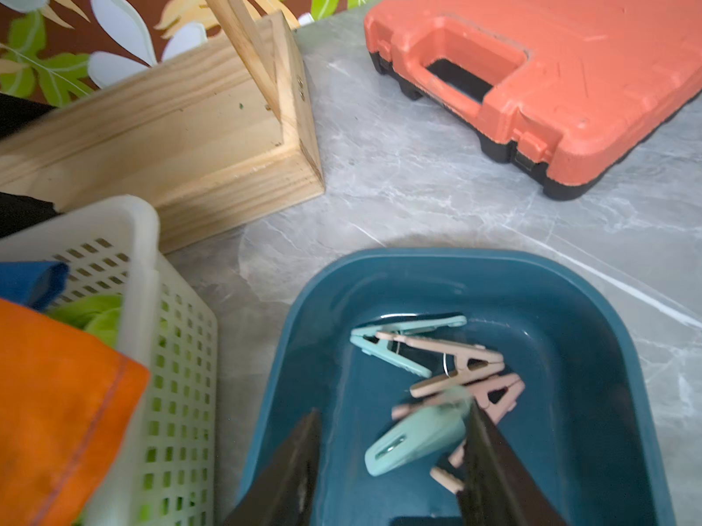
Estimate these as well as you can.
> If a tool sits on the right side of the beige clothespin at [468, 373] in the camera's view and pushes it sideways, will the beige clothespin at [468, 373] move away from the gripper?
No
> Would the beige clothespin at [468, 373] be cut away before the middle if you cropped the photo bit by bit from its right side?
Yes
